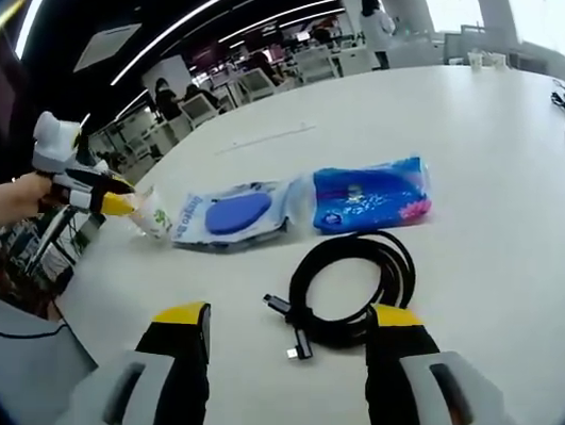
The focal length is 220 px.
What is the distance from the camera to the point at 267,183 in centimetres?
34.7

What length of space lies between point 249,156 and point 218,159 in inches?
4.60

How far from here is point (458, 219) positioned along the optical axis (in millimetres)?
179

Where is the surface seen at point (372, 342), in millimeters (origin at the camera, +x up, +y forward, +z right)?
(-53, 75, 37)

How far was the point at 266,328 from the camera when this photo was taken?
0.180 m

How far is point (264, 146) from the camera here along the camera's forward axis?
1.645ft

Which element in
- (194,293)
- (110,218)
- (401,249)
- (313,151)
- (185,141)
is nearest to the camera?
(401,249)

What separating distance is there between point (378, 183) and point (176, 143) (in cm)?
437.9

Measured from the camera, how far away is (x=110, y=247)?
44.2 centimetres

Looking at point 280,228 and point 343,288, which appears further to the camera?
point 280,228

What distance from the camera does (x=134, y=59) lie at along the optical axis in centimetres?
320.6

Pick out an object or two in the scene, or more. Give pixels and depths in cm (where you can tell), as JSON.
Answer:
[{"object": "blue pack", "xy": [369, 194], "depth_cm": 24.3}, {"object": "black cable", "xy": [352, 288]}]

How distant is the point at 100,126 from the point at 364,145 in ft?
20.327

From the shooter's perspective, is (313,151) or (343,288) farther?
(313,151)

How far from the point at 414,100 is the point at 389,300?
501 millimetres

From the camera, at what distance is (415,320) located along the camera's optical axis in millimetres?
79

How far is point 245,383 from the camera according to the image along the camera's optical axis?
144 mm

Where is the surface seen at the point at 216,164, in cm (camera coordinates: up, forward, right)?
(11.8, 53.2, -16.4)
